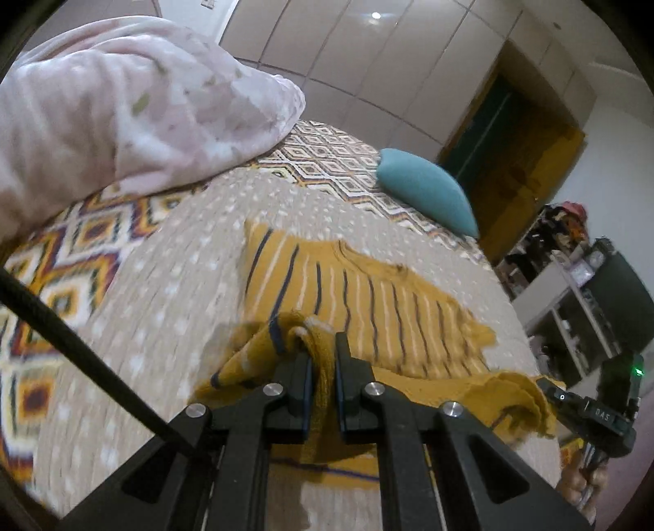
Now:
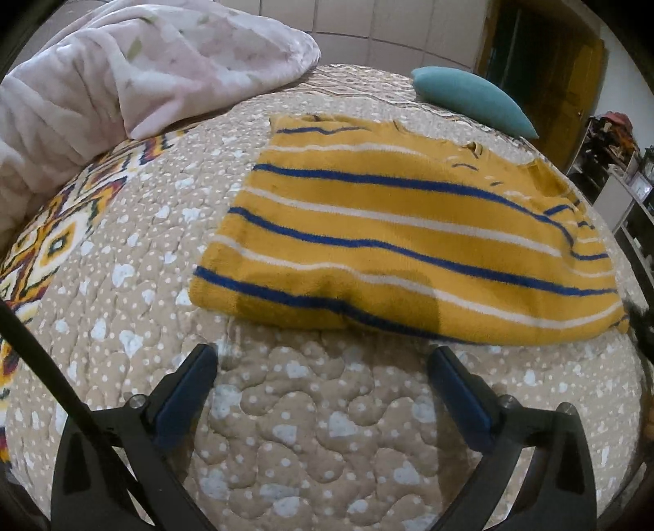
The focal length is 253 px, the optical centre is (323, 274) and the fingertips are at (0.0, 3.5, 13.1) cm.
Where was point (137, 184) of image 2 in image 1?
[133, 272]
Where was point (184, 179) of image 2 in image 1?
[171, 284]
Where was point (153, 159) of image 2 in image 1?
[142, 238]
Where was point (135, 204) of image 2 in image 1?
[134, 297]
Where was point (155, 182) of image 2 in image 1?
[148, 277]
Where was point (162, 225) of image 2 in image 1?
[160, 329]
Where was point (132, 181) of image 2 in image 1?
[127, 265]
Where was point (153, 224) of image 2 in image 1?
[153, 326]
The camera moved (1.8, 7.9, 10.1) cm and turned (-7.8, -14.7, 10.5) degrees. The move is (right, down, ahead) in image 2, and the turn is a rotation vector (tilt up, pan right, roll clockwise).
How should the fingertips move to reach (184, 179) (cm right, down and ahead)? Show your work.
In image 1: (171, 284)
Lens distortion: too large to triangulate
Depth by eye ≈ 17.8 cm
Right of the camera ≈ -11.7 cm
Down from the camera ≈ -8.0 cm
Offset = (right, down, depth) - fingertips = (-11.7, -8.0, 17.8) - (0.0, 3.5, 13.1) = (-11.7, -11.5, 4.7) cm
Between the fingers? no
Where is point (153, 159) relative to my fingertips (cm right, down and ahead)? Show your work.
In image 1: (142, 238)
Lens distortion: too large to triangulate
Depth by eye ≈ 21.5 cm
Right of the camera ≈ -19.1 cm
Down from the camera ≈ -12.9 cm
Offset = (right, down, depth) - fingertips = (-19.1, -12.9, 21.5) - (0.0, 3.5, 13.1) = (-19.1, -16.4, 8.4) cm
Between the fingers? no
